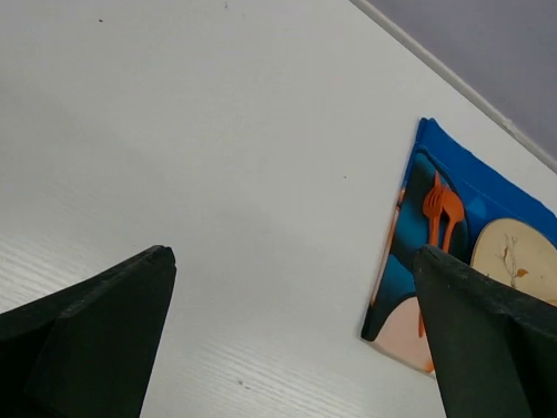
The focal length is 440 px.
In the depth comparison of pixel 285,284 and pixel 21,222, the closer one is pixel 21,222.
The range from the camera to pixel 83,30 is 0.378 meters.
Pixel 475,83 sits 0.611 meters from the camera.
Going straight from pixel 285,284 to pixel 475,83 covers 0.438 meters.
